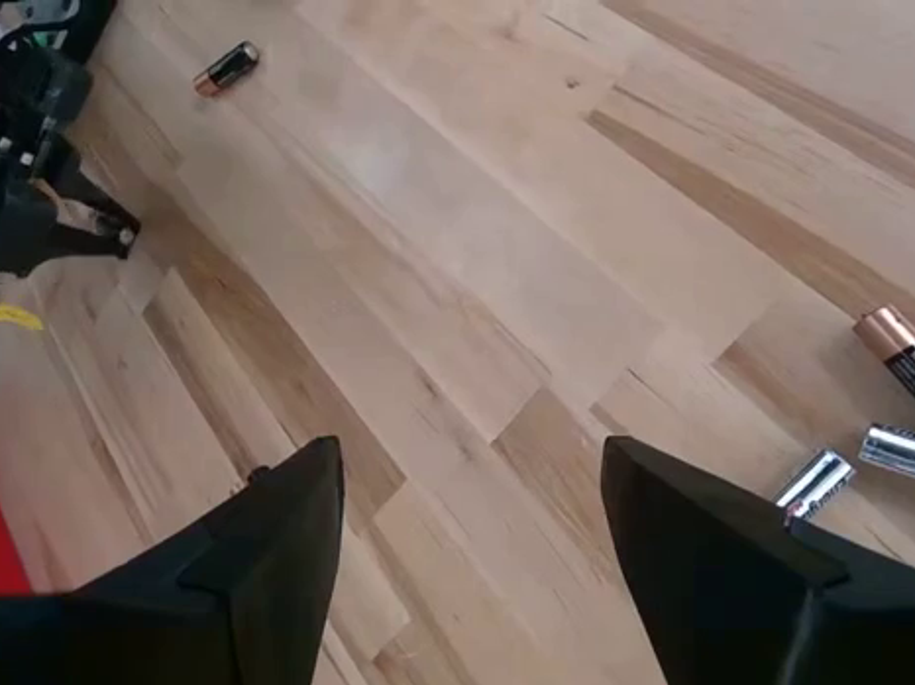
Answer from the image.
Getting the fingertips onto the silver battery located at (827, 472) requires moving 0.124 m to the right, 0.055 m down and 0.089 m forward.
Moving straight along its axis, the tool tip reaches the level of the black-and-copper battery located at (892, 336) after 0.099 m.
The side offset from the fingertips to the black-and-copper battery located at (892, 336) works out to 0.141 m to the right.
